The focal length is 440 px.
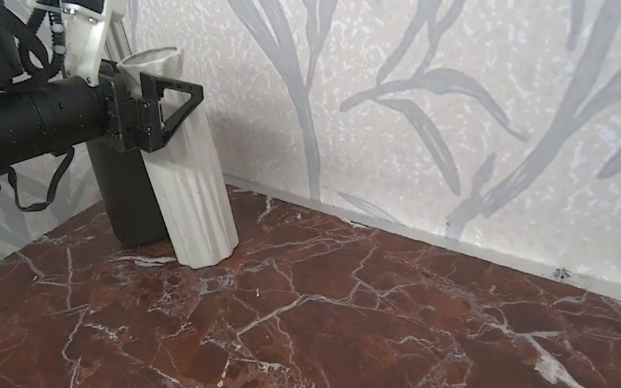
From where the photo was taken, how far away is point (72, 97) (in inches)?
14.89

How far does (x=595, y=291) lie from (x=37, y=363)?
1.857ft

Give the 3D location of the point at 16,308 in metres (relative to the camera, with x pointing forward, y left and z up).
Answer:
(0.530, 0.371, -0.135)

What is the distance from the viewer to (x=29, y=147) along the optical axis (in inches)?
14.01

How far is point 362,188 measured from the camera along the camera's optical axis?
613mm

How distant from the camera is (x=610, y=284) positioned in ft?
1.526

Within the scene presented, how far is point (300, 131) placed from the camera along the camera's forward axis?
633 mm

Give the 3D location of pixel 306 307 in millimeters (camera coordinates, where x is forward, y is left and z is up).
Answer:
(470, 7, -112)

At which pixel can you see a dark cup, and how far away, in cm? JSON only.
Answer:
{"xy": [129, 200], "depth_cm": 57.2}

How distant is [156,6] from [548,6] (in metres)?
0.551

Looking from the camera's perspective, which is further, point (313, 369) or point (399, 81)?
point (399, 81)

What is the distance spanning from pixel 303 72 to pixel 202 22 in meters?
0.187

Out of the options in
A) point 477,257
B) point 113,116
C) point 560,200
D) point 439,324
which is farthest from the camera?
point 477,257

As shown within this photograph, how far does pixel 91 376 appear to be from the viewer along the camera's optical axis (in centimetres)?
42.8

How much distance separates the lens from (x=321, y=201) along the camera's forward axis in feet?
2.203

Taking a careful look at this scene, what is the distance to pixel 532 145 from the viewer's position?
0.457m

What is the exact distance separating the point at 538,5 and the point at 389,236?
268 mm

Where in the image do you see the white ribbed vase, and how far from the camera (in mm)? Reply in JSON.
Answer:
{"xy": [195, 187], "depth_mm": 499}

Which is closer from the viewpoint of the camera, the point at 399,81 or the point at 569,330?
the point at 569,330
